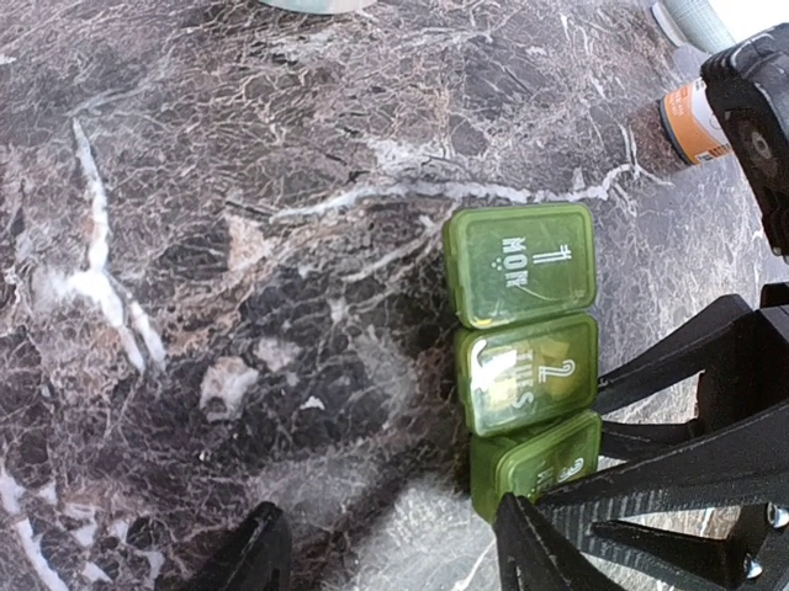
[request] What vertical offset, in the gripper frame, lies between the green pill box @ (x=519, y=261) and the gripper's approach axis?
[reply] up by 5.5 centimeters
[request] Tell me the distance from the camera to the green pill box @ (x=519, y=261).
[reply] 9.7 centimeters
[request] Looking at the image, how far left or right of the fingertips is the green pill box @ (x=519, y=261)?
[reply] right by 3.0 centimeters
